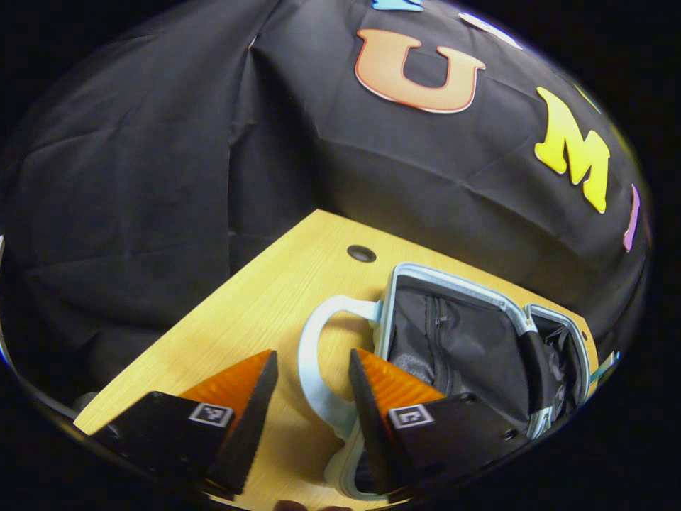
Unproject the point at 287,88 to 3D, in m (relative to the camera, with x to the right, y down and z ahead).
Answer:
(-0.103, -0.410, 0.347)

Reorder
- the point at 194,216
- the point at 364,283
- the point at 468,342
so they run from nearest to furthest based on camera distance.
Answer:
the point at 468,342
the point at 364,283
the point at 194,216

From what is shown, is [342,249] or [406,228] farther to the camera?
[406,228]

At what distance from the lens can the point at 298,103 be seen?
369mm

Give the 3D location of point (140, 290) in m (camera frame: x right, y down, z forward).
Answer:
(-0.471, 0.095, 0.370)

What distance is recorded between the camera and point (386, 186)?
1.418 feet

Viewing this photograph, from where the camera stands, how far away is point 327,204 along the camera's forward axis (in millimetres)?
486

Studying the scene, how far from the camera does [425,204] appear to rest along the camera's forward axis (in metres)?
0.430

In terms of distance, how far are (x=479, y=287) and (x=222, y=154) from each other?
1.773 feet

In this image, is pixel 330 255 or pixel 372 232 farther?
pixel 372 232

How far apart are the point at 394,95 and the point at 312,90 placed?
0.168m

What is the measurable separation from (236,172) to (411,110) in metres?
0.419

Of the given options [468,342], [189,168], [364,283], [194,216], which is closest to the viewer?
[468,342]

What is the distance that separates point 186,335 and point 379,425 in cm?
17.2

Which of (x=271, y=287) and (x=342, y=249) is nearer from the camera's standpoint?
(x=271, y=287)

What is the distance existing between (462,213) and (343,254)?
28.2 centimetres

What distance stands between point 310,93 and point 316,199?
280mm

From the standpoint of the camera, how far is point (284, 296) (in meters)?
0.228

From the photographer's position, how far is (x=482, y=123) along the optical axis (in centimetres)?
31.2

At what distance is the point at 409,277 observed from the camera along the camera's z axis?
0.249 meters

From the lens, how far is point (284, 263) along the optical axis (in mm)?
274

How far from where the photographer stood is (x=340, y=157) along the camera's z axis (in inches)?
16.60

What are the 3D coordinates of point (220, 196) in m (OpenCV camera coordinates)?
(-0.264, -0.152, 0.436)
